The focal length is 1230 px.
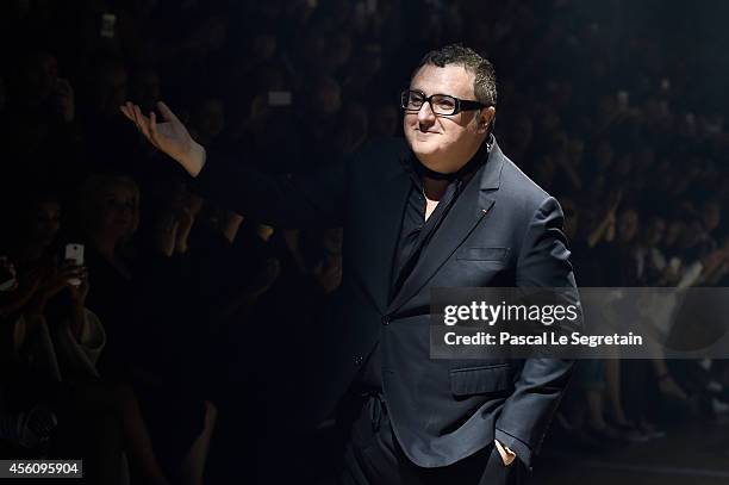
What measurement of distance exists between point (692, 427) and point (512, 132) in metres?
2.28

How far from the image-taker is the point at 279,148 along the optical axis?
5.08 meters

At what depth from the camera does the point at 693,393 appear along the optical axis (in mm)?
7672

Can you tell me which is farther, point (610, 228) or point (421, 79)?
point (610, 228)

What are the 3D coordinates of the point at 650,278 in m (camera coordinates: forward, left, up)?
(7.30, -1.70, -0.21)

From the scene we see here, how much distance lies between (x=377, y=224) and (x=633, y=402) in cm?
458

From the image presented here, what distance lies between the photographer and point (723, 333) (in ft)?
22.5

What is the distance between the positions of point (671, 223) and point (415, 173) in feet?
16.1

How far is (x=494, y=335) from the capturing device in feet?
10.0

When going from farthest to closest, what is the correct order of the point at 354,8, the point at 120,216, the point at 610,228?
1. the point at 610,228
2. the point at 354,8
3. the point at 120,216

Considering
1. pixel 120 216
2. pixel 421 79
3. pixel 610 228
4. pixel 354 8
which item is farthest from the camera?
pixel 610 228

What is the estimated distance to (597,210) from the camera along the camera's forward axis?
7.09 meters

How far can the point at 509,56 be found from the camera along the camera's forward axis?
6.90 metres

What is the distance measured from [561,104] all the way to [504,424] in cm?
448

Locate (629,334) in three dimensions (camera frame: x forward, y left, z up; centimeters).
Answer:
(719, -155, -54)

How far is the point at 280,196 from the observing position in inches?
121

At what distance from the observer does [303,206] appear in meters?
3.10

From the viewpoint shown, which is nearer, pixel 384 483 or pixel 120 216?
pixel 384 483

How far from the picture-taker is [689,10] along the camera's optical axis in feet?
27.9

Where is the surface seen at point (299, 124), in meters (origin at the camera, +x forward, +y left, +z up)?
(5.20, 0.27, 0.50)

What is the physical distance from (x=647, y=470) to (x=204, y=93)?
10.2 ft

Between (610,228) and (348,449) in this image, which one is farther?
(610,228)

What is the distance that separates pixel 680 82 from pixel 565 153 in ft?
5.65
